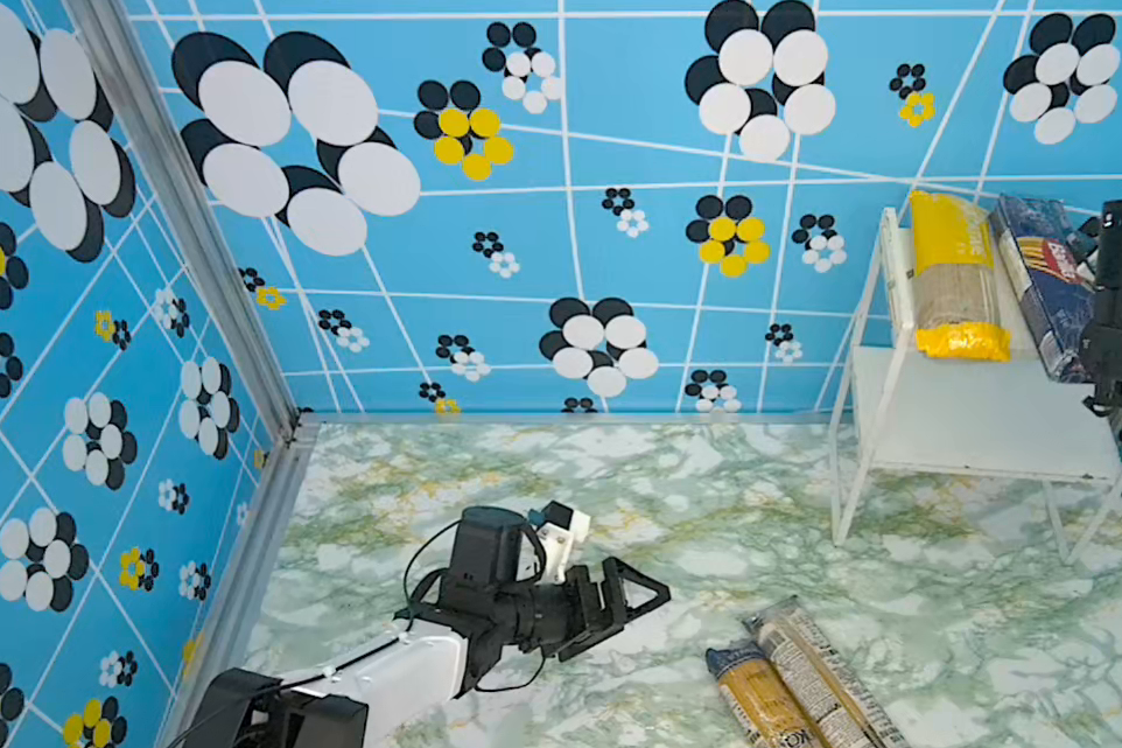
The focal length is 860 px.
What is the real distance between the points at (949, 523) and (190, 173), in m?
1.000
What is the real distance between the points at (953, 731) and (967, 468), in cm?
28.7
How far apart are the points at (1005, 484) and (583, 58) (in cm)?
74.8
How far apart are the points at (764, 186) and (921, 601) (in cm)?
52.7
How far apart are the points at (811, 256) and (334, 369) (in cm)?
66.8
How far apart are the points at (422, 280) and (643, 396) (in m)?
0.342
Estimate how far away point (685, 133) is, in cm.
94.4
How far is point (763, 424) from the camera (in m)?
1.227
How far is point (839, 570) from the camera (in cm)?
106.8
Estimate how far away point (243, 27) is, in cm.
85.9
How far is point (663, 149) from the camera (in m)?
0.965
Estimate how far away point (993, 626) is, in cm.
101.4
